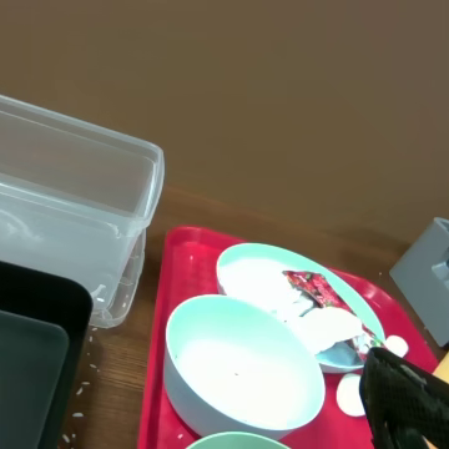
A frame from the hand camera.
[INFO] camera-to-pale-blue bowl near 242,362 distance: 34.3 cm
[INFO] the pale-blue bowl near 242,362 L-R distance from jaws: 6.3 cm to the right
